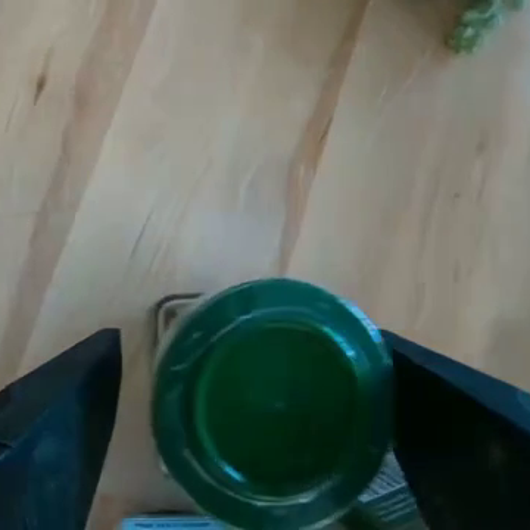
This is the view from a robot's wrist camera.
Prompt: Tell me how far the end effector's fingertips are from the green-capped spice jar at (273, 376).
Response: 0.9 inches

